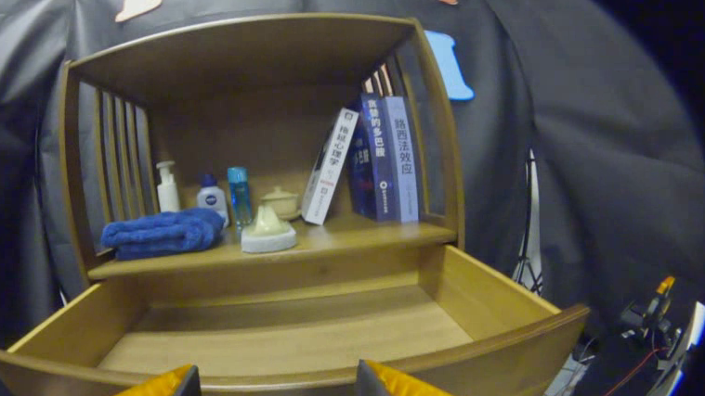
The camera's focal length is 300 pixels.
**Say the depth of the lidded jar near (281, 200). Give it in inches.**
Around 23.3 inches.

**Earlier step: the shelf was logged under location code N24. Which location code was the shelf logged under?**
N24

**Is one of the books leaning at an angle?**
Yes, the white book is tilted to one side.

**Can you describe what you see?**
An open, empty wooden drawer sits below a shelf holding a folded blue towel, several bottles, a small lidded pot, a pale object on a white base and some books, with dark fabric hanging behind.

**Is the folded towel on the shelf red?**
No, it's blue.

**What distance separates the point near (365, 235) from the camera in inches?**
Around 17.5 inches.

